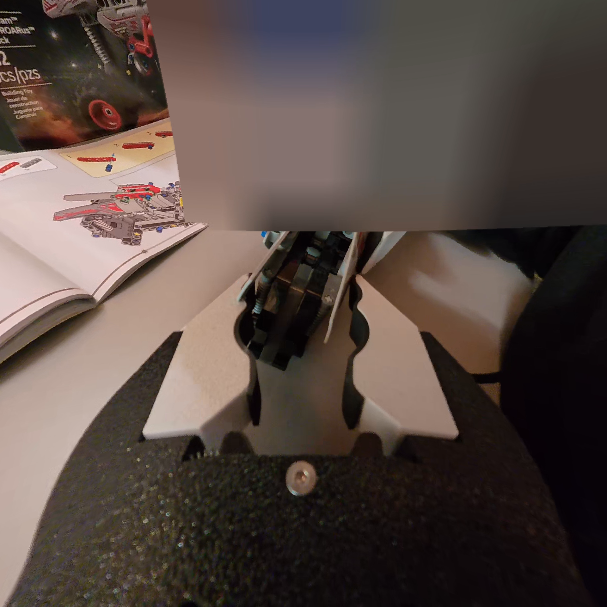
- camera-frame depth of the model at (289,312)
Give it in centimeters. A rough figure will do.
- 13 centimeters
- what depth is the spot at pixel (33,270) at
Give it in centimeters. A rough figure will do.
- 14 centimeters
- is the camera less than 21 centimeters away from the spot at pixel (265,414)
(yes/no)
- yes
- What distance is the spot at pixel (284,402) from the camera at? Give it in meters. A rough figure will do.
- 0.16 meters
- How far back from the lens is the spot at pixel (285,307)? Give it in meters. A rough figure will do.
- 0.13 meters
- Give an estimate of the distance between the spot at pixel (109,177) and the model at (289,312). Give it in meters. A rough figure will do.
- 0.20 meters
